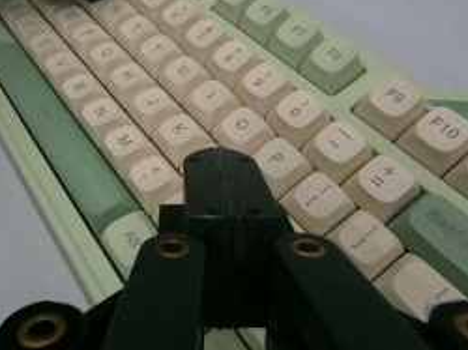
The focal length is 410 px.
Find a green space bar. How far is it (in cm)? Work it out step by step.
Location: (98, 191)
Endpoints: (39, 145), (73, 121)
Span in pixels = sqrt((73 - 39)^2 + (145 - 121)^2) = 42 px
Real span ≈ 1.6 cm
Depth = focal length * real span / span in pixels = 410 * 1.6 / 42 = 15.6 cm
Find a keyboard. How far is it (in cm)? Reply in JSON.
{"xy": [175, 68], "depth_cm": 17.0}
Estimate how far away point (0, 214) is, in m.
0.175
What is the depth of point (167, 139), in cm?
15.1
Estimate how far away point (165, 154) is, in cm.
15.2
